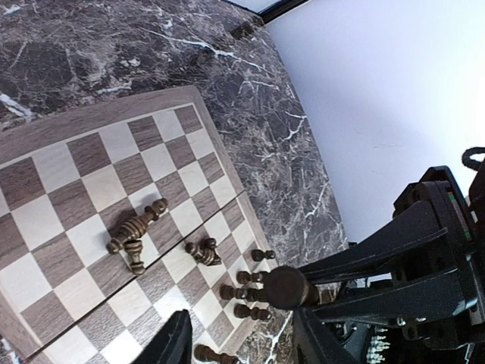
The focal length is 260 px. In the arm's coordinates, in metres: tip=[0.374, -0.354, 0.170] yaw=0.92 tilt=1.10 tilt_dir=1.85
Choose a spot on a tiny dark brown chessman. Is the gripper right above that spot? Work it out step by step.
Tiny dark brown chessman: at (228, 292)
Going straight down, the gripper lands at: (114, 297)
Offset right in the picture ≈ 0.118 m
Offset up in the picture ≈ 0.005 m
Picture right, in the arm's axes = (cos(yaw), sin(yaw)) = (cos(0.92), sin(0.92)) = (0.606, 0.796)
Picture up, in the arm's axes = (-sin(yaw), cos(yaw)) = (-0.796, 0.606)
Move = offset right * picture right + offset up * picture up = 0.118 * (0.606, 0.796) + 0.005 * (-0.796, 0.606) = (0.068, 0.097) m
New position = tip + move = (0.374, -0.354) + (0.068, 0.097) = (0.442, -0.257) m
Length of the move = sqrt(0.068^2 + 0.097^2) = 0.118 m
Lined up (within 0.02 m)? 0.118 >= 0.02, so no
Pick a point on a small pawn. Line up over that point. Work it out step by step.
Small pawn: at (243, 311)
Going straight down, the gripper lands at: (114, 297)
Offset right in the picture ≈ 0.140 m
Offset up in the picture ≈ -0.017 m
Picture right, in the arm's axes = (cos(yaw), sin(yaw)) = (cos(0.92), sin(0.92)) = (0.606, 0.796)
Picture up, in the arm's axes = (-sin(yaw), cos(yaw)) = (-0.796, 0.606)
Move = offset right * picture right + offset up * picture up = 0.140 * (0.606, 0.796) + (-0.017) * (-0.796, 0.606) = (0.098, 0.101) m
New position = tip + move = (0.374, -0.354) + (0.098, 0.101) = (0.472, -0.253) m
Length of the move = sqrt(0.098^2 + 0.101^2) = 0.141 m
Lined up already (within 0.02 m)? 0.141 >= 0.02, so no
